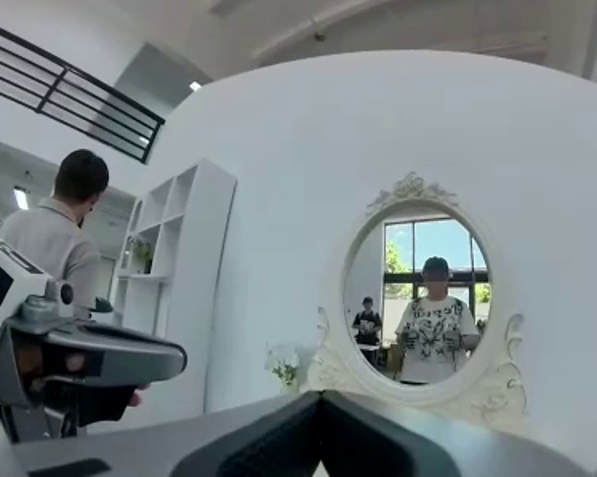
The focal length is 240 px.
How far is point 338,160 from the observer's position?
1.045 meters

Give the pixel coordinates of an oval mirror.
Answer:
(426,285)

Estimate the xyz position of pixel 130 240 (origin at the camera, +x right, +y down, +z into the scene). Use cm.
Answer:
(-127.3, -1.0, 166.6)

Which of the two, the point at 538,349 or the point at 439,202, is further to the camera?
the point at 439,202

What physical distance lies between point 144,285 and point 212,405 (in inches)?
39.22

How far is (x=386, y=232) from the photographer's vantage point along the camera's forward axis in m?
0.785

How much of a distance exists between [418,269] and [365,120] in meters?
0.724

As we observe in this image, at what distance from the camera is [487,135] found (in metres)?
0.696

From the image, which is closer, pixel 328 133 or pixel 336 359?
pixel 336 359

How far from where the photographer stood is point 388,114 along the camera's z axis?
0.980 meters

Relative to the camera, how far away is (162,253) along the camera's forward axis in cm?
131.8

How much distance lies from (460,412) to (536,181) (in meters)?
0.730

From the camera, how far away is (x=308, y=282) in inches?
36.57

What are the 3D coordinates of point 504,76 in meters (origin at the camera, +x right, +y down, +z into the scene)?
(0.822, -0.707, 0.719)

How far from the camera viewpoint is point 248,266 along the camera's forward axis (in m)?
1.165

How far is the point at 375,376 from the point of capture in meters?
0.635

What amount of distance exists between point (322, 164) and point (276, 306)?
2.184 feet

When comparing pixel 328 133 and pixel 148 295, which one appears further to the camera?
pixel 148 295
